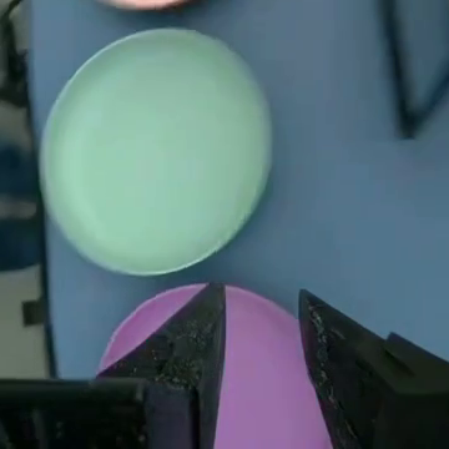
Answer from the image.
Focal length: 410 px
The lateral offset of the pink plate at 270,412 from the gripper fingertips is 3.2 centimetres right.
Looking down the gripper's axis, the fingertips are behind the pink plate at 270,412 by 15.7 centimetres.
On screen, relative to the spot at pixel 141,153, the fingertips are lower.
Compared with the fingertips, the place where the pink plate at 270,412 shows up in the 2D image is lower.
